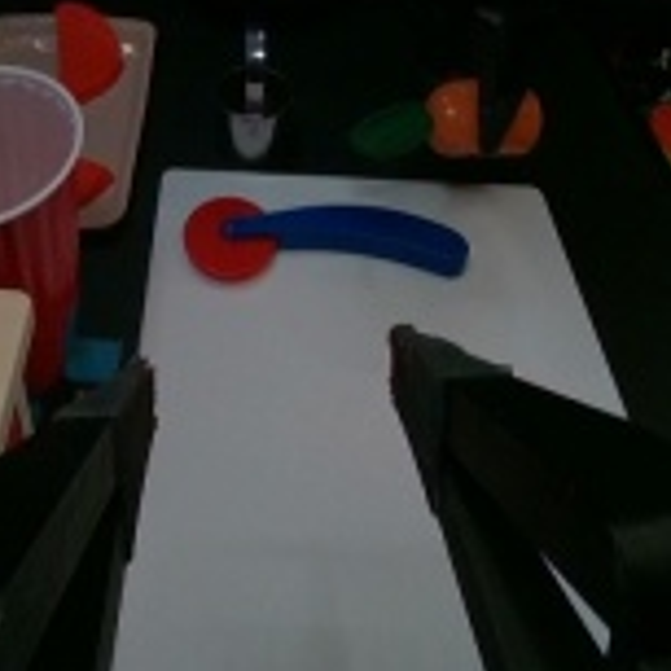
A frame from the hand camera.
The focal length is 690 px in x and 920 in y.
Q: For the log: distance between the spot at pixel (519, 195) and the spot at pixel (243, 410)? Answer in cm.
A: Roughly 22.4 cm in a straight line.
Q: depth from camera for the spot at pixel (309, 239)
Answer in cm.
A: 41.2 cm, roughly.
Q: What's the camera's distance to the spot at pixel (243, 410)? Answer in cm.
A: Roughly 34.8 cm.
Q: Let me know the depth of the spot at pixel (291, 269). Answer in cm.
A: It's about 40.4 cm away.
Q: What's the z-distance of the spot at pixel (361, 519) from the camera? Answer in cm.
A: 32.5 cm.
